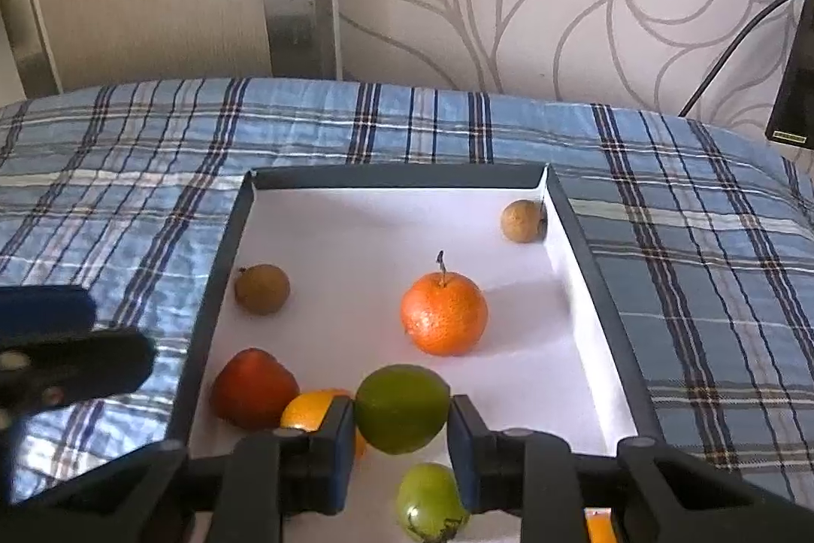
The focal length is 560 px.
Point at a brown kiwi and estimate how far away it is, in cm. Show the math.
Position in the image: (261, 289)
Endpoints: (261, 263), (261, 316)
Size in the image = 316 - 263 = 53 px
Physical size ≈ 2.6 cm
Distance = focal length * physical size / size in the image = 560 * 2.6 / 53 = 27.5 cm
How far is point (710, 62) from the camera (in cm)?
49.4
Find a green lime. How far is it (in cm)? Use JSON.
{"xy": [402, 408], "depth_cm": 13.5}
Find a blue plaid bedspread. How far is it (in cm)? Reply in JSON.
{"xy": [104, 171], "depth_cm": 37.8}
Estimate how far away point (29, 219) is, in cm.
33.9
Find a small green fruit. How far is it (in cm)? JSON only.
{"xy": [428, 500], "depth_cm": 17.5}
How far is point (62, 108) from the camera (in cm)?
42.5
